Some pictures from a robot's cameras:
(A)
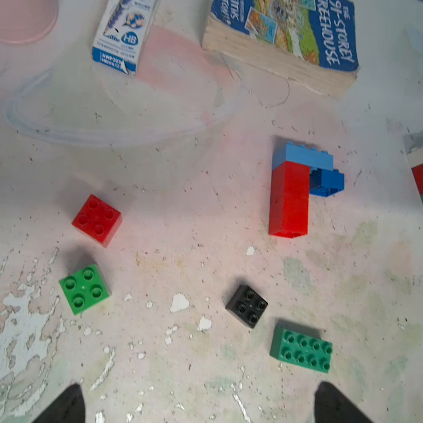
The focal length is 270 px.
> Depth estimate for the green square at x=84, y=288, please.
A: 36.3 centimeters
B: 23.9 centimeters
B
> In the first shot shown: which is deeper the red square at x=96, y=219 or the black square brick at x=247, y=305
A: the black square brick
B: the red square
A
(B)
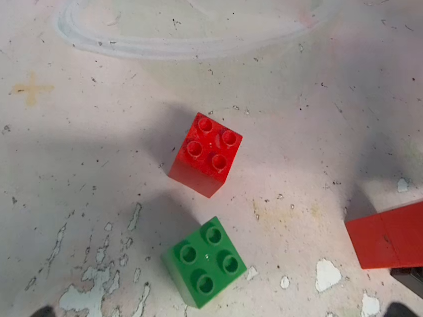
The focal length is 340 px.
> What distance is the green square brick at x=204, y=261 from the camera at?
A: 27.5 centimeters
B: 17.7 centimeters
B
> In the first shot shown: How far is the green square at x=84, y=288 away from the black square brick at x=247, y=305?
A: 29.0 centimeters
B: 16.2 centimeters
B
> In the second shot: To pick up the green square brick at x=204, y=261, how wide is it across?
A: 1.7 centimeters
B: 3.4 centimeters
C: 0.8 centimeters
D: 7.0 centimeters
B
